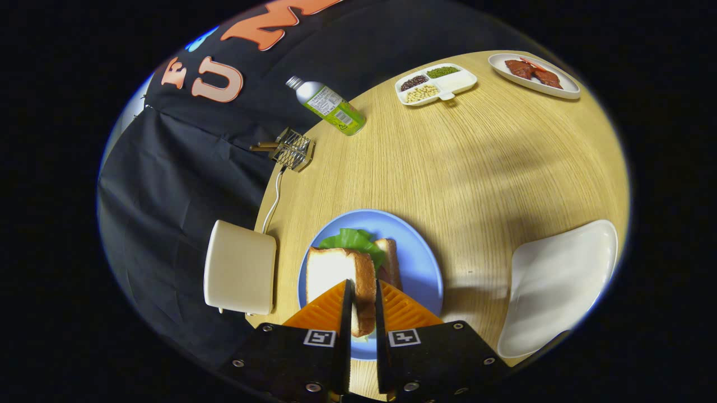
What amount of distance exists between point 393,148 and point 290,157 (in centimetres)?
29.4

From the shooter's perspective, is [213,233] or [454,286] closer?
[454,286]

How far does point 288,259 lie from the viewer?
1.154ft

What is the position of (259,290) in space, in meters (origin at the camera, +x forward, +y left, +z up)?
(0.308, 0.220, -0.199)

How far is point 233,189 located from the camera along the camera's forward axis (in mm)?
858

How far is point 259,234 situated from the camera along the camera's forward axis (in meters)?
0.368

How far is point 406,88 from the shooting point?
305 millimetres

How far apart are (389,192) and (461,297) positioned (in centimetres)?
17.6

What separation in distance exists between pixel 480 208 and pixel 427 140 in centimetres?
14.1

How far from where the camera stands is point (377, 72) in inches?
16.97

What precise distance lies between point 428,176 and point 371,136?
179mm

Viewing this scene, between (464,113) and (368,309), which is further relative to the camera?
(464,113)

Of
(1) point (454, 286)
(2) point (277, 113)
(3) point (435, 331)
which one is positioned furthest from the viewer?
(2) point (277, 113)

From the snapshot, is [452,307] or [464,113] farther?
[464,113]

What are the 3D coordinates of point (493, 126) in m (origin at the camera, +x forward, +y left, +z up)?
(0.170, -0.170, 0.123)

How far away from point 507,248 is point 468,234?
0.046 m

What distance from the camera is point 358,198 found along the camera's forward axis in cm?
28.5

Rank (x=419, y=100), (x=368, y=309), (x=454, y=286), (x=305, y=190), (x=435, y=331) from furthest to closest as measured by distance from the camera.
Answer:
(x=305, y=190) > (x=419, y=100) > (x=454, y=286) > (x=368, y=309) > (x=435, y=331)

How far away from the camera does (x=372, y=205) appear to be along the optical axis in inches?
10.28

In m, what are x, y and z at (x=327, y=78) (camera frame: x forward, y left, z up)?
(0.466, 0.121, 0.516)

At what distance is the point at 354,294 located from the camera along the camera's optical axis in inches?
4.83

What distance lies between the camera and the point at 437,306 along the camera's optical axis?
123mm

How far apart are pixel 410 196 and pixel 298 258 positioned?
248 mm
